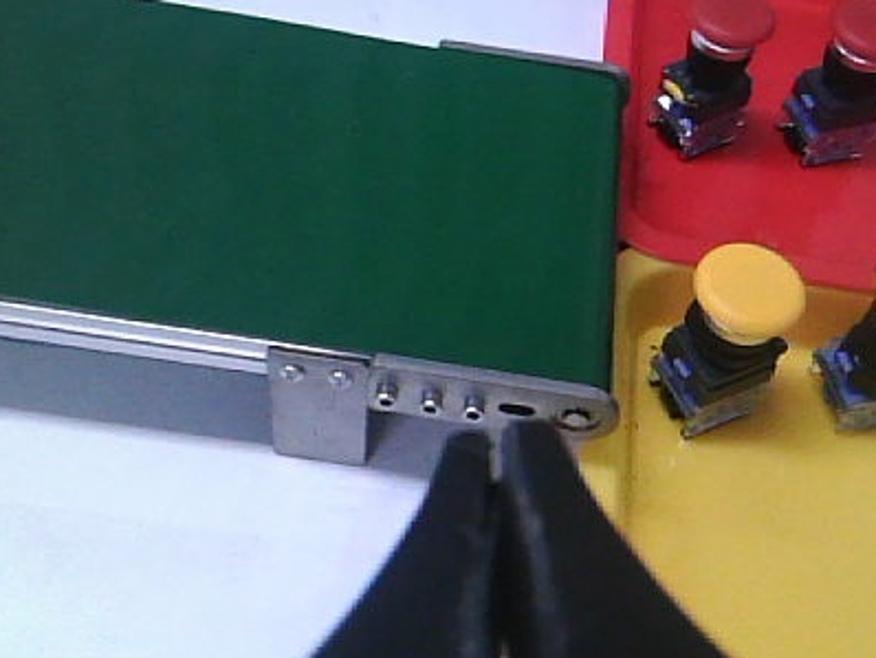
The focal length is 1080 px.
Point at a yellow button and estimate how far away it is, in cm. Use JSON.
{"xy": [749, 287], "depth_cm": 36.4}
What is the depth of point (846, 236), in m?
0.48
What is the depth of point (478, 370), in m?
0.34
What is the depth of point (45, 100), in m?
0.40
